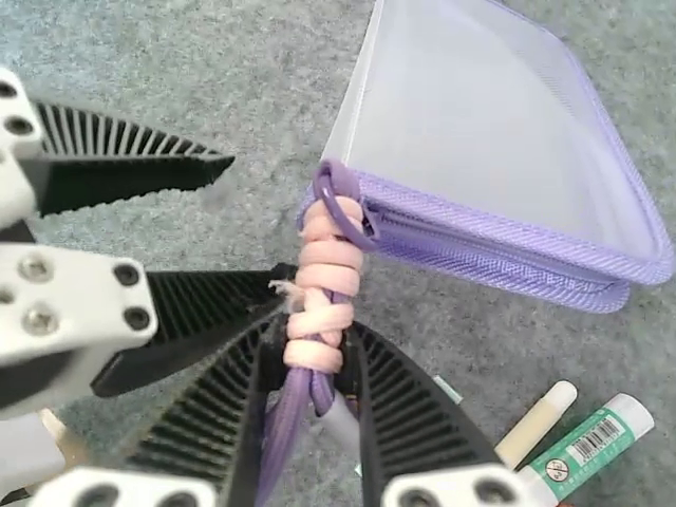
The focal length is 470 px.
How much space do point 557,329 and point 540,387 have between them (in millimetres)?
32

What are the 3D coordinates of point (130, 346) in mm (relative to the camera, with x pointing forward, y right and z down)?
(97, -44, 19)

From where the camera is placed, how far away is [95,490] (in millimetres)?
70

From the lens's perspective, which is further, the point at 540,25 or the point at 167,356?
the point at 540,25

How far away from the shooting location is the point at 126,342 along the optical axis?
0.095 m

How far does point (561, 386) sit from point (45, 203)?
0.228m

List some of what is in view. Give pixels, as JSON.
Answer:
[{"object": "pink zip cord", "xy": [322, 269]}]

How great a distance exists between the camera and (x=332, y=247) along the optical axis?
11.2 centimetres

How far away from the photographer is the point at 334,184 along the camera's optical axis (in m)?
0.120

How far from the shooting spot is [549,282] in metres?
0.163

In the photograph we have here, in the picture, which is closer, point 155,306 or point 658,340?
point 155,306

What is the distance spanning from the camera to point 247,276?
0.446ft

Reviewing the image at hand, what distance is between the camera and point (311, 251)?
0.374 ft

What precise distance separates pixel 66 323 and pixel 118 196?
6.4 centimetres

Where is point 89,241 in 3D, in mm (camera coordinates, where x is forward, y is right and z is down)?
(261, -141, -7)

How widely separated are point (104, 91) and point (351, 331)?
25.7 cm

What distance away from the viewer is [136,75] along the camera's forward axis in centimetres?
29.3

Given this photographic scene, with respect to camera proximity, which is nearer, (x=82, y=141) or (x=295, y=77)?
(x=82, y=141)
